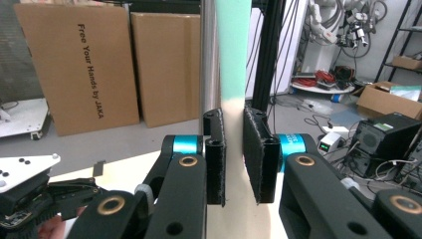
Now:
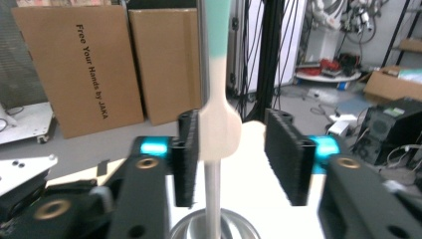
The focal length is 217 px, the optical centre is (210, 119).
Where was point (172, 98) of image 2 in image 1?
[169, 101]
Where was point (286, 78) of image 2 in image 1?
[282, 87]
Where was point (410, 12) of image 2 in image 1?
[403, 30]
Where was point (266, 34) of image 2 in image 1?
[264, 44]
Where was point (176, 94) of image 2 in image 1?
[173, 97]
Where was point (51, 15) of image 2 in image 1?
[53, 13]
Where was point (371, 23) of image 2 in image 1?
[366, 39]
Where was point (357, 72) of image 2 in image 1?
[351, 85]
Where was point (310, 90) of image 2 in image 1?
[304, 100]
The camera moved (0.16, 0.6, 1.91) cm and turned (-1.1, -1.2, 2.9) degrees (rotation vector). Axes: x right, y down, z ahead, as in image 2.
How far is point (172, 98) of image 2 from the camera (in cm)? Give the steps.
Same point in image 1: (169, 101)
Lens distortion: small
With the camera's turn undone = (169, 101) rotated by (1.1, 1.2, -2.9) degrees = (173, 99)
Disparity in x = 173 - 172 = 1 px, too small to triangulate
Depth ≈ 186.0 cm
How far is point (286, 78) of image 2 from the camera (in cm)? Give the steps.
Same point in image 1: (282, 87)
Lens distortion: small
With the camera's turn undone = (282, 87) rotated by (1.1, 1.2, -2.9) degrees = (285, 79)
Disparity in x = 285 - 286 = -1 px, too small to triangulate
Depth ≈ 244.7 cm
